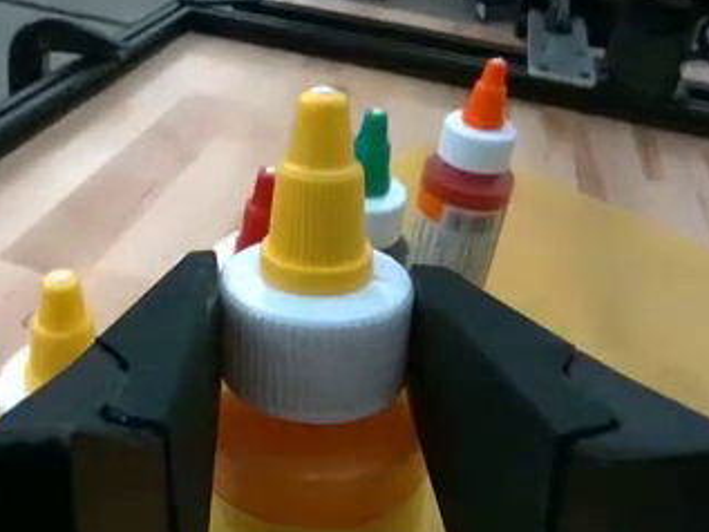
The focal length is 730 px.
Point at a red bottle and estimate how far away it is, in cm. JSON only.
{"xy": [464, 188], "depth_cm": 26.7}
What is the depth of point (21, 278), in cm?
31.9
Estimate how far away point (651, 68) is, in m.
0.53
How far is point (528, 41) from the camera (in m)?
0.62
